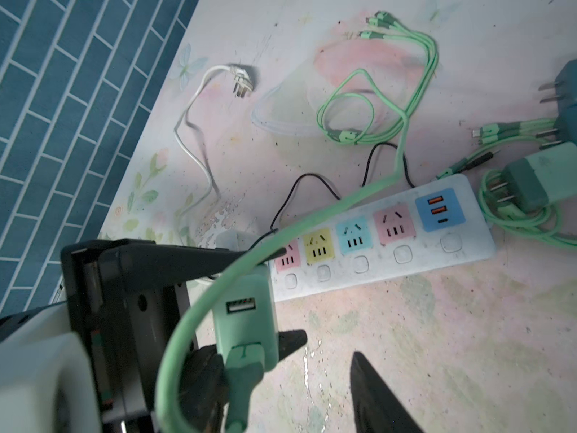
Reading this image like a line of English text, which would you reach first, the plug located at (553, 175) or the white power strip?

the white power strip

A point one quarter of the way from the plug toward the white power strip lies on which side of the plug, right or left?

left

